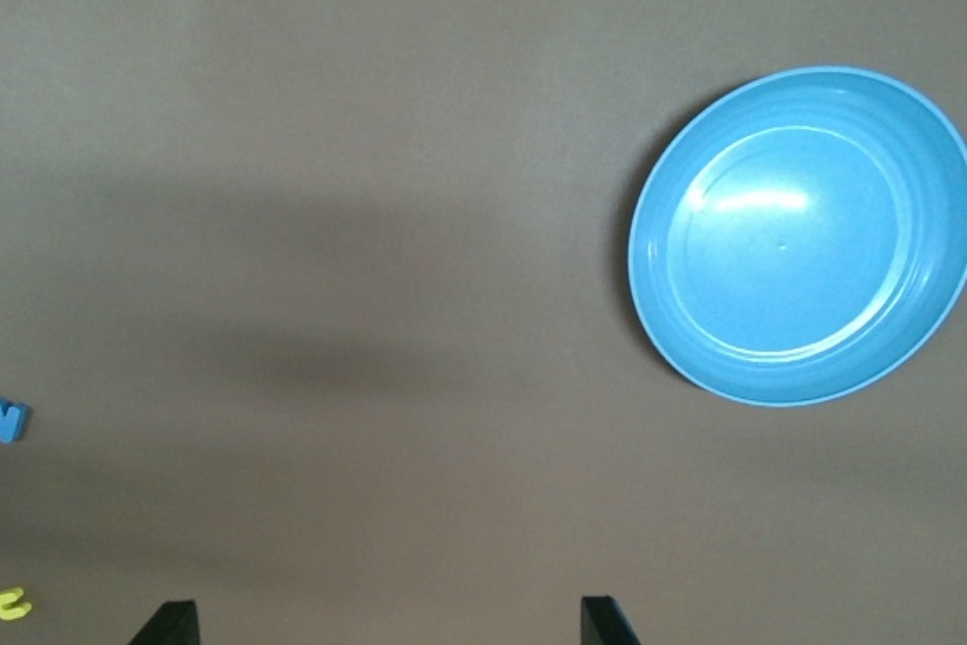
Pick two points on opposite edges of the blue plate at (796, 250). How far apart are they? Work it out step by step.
True size ≈ 19.6 cm
Opposite edges: (797, 71), (797, 404)
Apparent size = 404 - 71 = 333 px
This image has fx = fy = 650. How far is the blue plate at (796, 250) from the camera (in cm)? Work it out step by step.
Distance from the camera = focal length · true size / apparent size = 650 · 19.6 / 333 = 38.3 cm
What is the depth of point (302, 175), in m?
0.412
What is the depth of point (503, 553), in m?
0.475
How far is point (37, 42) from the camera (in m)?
0.403
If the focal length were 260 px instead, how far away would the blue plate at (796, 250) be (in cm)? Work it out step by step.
Distance from the camera = focal length · true size / apparent size = 260 · 19.6 / 333 = 15.3 cm
